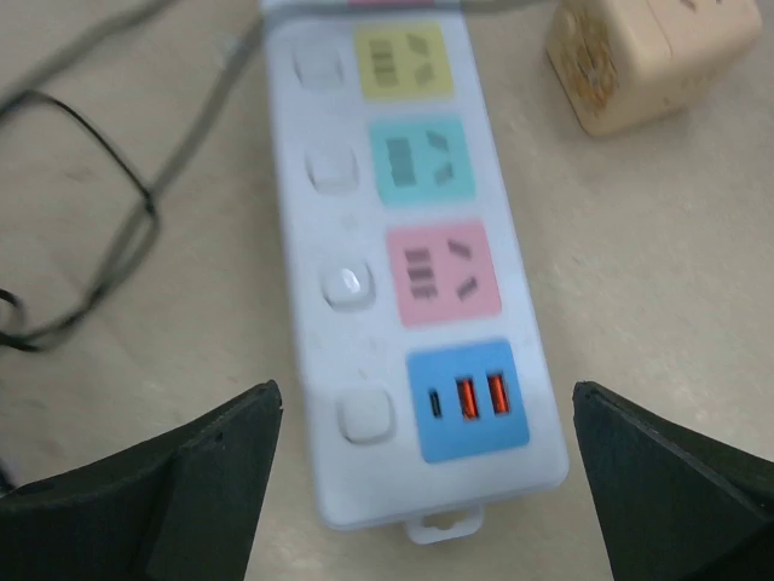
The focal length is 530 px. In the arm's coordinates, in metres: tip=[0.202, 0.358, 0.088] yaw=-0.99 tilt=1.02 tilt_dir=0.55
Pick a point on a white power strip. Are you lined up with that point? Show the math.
White power strip: pixel (437, 430)
Where the gripper would land if lowered vertically: (425, 392)
Offset right in the image ≈ 0.003 m
Offset up in the image ≈ -0.012 m
Image right, in the arm's axes = (cos(yaw), sin(yaw)) = (cos(-0.99), sin(-0.99)) = (0.549, -0.836)
Image up, in the arm's axes = (-sin(yaw), cos(yaw)) = (0.836, 0.549)
Move = offset right × image right + offset up × image up = 0.003 × (0.549, -0.836) + (-0.012) × (0.836, 0.549) = (-0.008, -0.009) m
Target = tip + move = (0.202, 0.358) + (-0.008, -0.009) = (0.194, 0.349) m
Distance to move = √((-0.008)² + (-0.009)²) = 0.012 m
Lined up (within 0.02 m)? 0.012 < 0.02, so yes
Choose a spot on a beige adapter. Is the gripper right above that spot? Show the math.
Beige adapter: pixel (643, 53)
Where the gripper would land if lowered vertically: (425, 392)
Offset right in the image ≈ 0.080 m
Offset up in the image ≈ 0.121 m
Image right, in the arm's axes = (cos(yaw), sin(yaw)) = (cos(-0.99), sin(-0.99)) = (0.549, -0.836)
Image up, in the arm's axes = (-sin(yaw), cos(yaw)) = (0.836, 0.549)
Move = offset right × image right + offset up × image up = 0.080 × (0.549, -0.836) + 0.121 × (0.836, 0.549) = (0.145, 0.000) m
Target = tip + move = (0.202, 0.358) + (0.145, 0.000) = (0.347, 0.358) m
Distance to move = √(0.145² + 0.000²) = 0.145 m
Lined up (within 0.02 m)? 0.145 ≥ 0.02, so no
